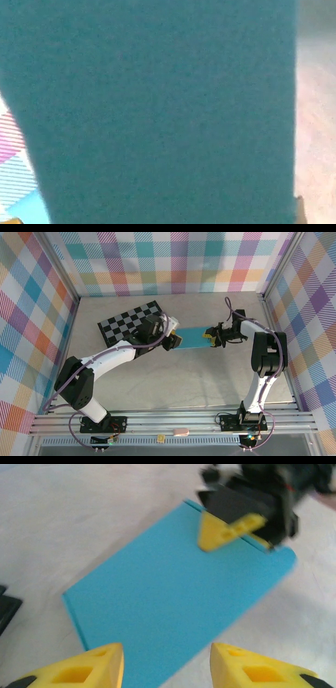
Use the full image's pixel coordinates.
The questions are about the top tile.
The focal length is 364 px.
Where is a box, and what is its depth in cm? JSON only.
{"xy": [150, 78], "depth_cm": 4.4}
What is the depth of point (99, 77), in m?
0.044
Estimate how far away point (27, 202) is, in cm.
78.8
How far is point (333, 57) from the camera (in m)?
0.147
